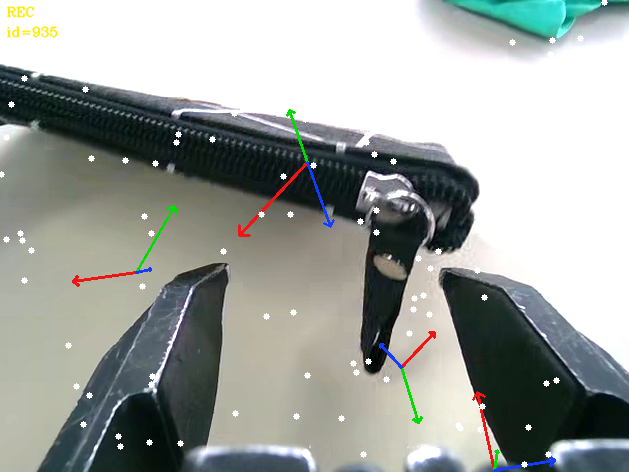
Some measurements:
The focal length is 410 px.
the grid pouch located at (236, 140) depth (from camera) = 11.6 centimetres
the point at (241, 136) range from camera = 11.7 centimetres
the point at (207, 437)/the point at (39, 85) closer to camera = The point at (207, 437)
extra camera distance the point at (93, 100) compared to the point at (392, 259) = 3.4 centimetres
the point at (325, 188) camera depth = 10.8 centimetres
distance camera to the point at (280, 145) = 11.2 centimetres
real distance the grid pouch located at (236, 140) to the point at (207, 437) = 7.7 centimetres
